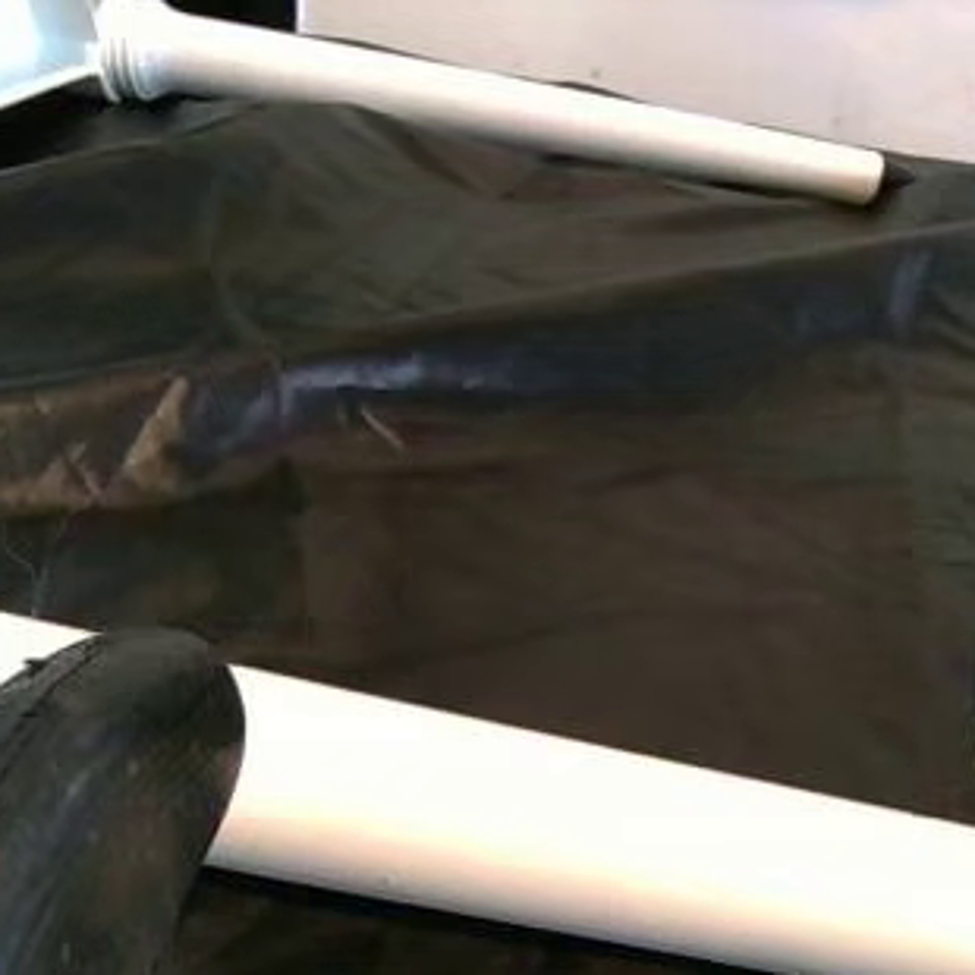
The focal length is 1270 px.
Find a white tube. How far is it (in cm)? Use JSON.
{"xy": [165, 48], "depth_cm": 52.9}
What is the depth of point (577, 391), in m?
0.339
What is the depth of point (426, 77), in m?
0.528
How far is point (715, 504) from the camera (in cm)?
29.4
